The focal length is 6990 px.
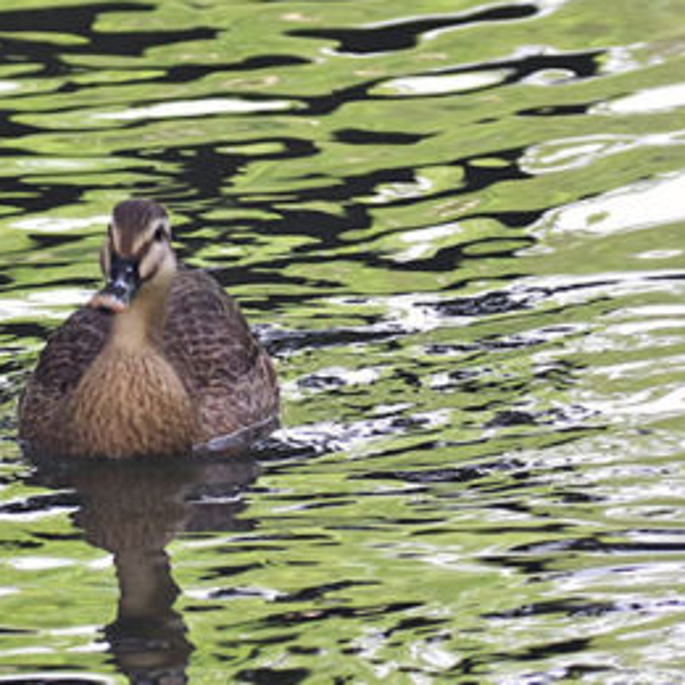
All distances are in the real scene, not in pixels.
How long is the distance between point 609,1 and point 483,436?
986 centimetres

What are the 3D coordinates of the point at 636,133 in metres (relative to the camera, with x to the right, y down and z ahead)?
(1.09, -0.78, 26.01)

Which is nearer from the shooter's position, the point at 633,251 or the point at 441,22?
the point at 633,251

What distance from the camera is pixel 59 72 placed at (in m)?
28.0

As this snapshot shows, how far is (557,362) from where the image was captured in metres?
21.3

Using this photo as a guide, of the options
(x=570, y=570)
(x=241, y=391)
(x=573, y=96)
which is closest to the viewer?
(x=570, y=570)

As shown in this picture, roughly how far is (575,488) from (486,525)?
2.20ft

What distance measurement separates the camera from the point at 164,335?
21.5 metres

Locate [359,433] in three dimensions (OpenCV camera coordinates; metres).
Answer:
(0.05, 0.27, 20.58)

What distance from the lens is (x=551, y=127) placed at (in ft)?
86.1

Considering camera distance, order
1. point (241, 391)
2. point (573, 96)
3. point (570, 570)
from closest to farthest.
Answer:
point (570, 570) < point (241, 391) < point (573, 96)

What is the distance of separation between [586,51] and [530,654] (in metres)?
12.2

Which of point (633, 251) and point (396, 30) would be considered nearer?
point (633, 251)

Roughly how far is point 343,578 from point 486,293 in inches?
197

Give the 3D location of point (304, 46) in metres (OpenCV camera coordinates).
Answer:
(-0.16, -1.22, 28.74)

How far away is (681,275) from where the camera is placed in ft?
75.0

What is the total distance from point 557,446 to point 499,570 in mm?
2192

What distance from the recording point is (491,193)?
24.8 metres

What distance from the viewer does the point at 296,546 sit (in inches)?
729

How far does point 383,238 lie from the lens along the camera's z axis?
23918 millimetres

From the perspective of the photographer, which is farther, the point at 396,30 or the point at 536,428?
the point at 396,30

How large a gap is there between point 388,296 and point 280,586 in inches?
198

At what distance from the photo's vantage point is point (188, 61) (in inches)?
1114
